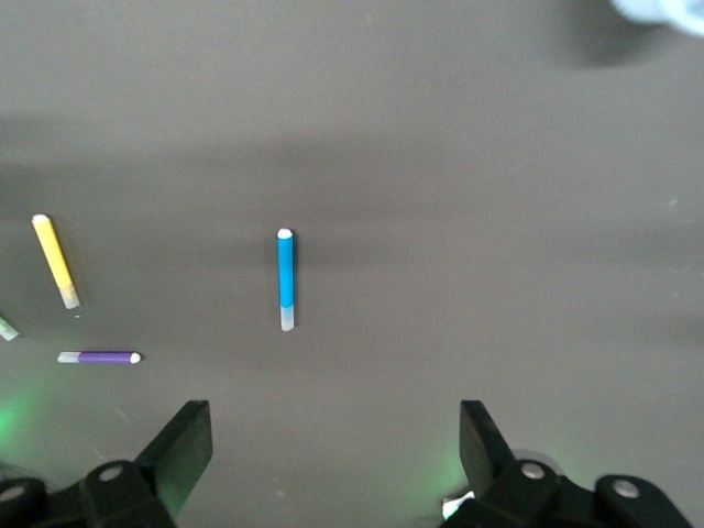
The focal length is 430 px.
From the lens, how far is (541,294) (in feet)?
1.457

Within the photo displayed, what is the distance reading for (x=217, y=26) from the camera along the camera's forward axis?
14.41 inches

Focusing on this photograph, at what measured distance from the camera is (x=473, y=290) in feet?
1.496

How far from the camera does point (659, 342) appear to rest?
0.449 meters

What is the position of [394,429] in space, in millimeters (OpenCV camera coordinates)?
(55, 228, 589)

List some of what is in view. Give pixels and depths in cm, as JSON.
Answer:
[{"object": "blue marker", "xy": [286, 275], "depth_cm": 47.6}]

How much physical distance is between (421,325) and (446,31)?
0.298 m

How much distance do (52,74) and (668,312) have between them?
66.0cm

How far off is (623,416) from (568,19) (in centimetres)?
44.6

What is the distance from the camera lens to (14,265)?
555 mm

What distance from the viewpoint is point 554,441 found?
0.550 meters

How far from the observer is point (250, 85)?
38.7 centimetres

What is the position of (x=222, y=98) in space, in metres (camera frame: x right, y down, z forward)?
(-0.124, -0.157, 0.397)

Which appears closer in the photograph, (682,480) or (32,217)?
(32,217)

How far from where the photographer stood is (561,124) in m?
0.359

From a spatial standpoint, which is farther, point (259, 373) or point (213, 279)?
point (259, 373)

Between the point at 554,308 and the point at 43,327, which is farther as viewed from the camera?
the point at 43,327

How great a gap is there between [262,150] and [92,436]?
2.068ft
